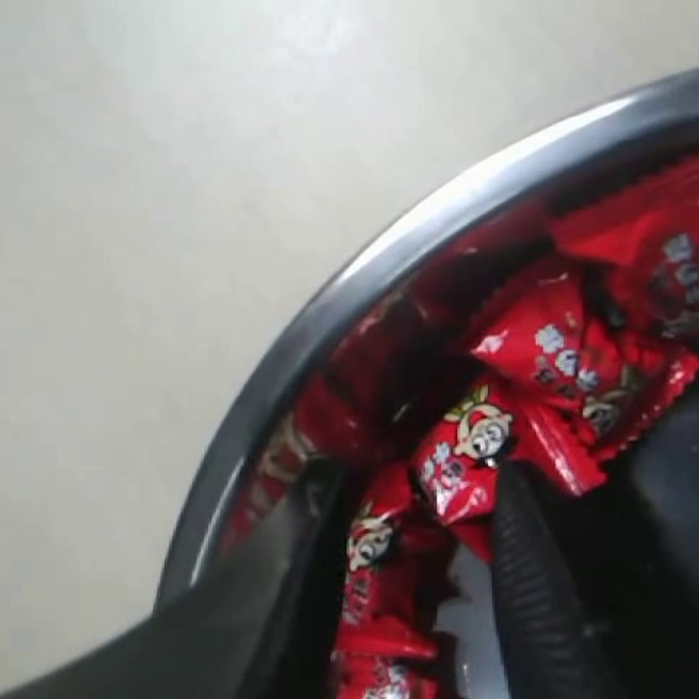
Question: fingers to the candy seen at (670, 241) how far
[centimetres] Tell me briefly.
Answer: The distance from the fingertips to the candy seen at (670, 241) is 5.8 cm.

